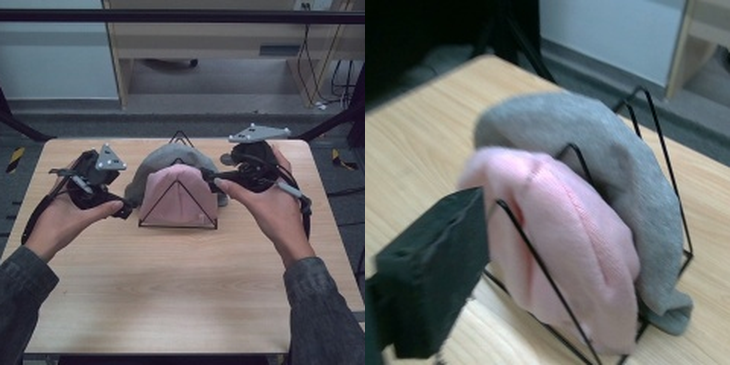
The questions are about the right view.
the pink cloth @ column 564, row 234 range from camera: 182 mm.
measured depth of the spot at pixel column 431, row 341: 67 mm.
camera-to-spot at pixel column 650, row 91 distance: 1516 mm.
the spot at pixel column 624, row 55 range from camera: 1515 mm.
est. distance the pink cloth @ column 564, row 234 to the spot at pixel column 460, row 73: 518 mm.
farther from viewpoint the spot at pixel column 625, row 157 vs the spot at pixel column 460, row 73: The spot at pixel column 460, row 73.
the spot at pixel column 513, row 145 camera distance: 256 mm.
